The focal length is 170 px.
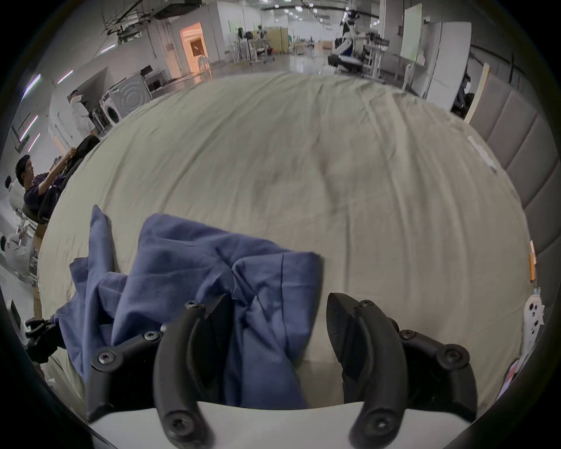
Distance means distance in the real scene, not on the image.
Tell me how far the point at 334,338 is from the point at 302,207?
0.107 metres

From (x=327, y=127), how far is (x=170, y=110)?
47.6 cm

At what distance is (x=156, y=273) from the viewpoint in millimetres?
109

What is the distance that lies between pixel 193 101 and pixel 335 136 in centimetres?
43.8

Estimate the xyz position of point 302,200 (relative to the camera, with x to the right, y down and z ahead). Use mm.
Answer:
(20, -23, 150)

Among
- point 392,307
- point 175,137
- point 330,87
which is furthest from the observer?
point 330,87

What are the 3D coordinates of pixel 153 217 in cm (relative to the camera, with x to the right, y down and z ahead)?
(-13.5, -0.8, 14.3)

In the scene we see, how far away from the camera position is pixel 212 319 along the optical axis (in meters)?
0.076

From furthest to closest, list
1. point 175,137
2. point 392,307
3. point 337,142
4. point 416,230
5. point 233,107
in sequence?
point 233,107
point 175,137
point 337,142
point 416,230
point 392,307

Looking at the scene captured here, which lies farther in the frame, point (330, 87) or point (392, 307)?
point (330, 87)

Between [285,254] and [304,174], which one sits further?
[304,174]

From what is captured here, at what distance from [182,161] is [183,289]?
0.176m

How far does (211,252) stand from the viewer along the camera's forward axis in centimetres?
13.0

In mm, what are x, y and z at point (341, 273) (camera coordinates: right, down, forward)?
(46, 37, 116)

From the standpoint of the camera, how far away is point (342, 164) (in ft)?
0.560

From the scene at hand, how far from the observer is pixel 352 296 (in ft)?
0.351

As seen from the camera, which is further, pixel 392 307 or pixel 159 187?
pixel 159 187

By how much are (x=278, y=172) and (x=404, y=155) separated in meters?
0.182

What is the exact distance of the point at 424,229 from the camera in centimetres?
12.6

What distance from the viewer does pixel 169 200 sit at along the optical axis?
0.164 m

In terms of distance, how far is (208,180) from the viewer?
0.564 feet

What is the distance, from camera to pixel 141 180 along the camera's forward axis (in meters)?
0.191

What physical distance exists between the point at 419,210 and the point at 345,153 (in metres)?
0.108
